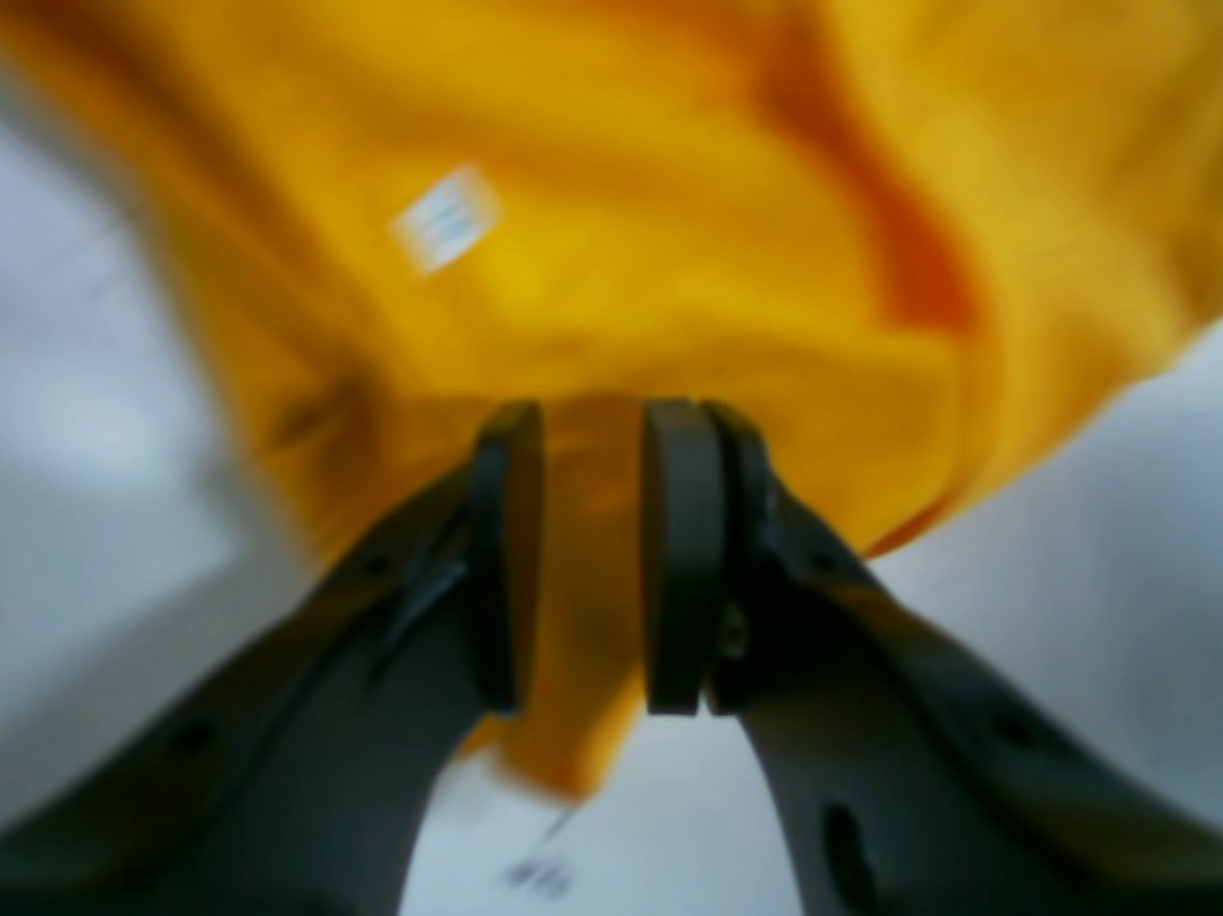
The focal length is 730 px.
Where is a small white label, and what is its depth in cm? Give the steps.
Pixel: (443, 217)
Edges: (407, 249), (492, 188)
Apparent span = sqrt((492 - 407)^2 + (249 - 188)^2) = 105 px
Physical span ≈ 2.0 cm
Depth = focal length * physical span / apparent span = 730 * 2.0 / 105 = 13.9 cm
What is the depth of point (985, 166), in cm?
15.3
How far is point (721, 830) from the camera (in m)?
0.164
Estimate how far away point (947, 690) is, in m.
0.065
